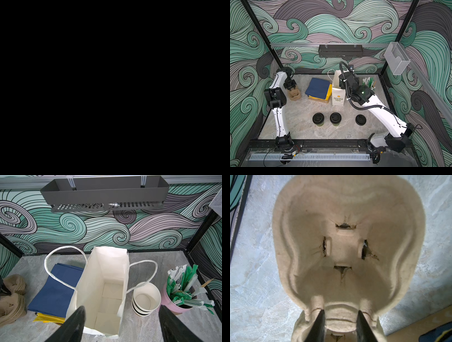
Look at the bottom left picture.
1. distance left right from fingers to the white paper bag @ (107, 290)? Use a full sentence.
The off-center distance of the white paper bag @ (107, 290) from the gripper centerline is 7.1 cm left.
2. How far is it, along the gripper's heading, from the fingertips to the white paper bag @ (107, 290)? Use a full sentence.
The forward offset of the white paper bag @ (107, 290) from the gripper's fingertips along the gripper's pointing direction is 30.2 cm.
